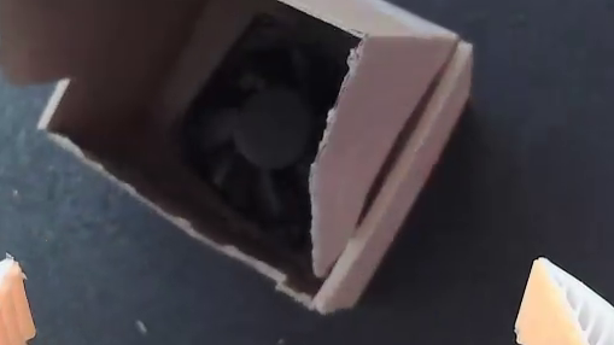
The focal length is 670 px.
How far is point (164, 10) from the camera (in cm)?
36.4
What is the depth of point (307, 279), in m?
0.308
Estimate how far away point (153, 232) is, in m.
0.390
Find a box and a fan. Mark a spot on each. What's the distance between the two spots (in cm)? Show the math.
Box: pixel (128, 7), depth ≈ 33.3 cm
Fan: pixel (253, 127), depth ≈ 35.2 cm
Gap in the image plane ≈ 9.1 cm
Depth gap = 35.2 − 33.3 = 1.9 cm
Straight-line distance = √(gap in the image plane² + depth gap²) = √(9.1² + 1.9²) = 9.3 cm
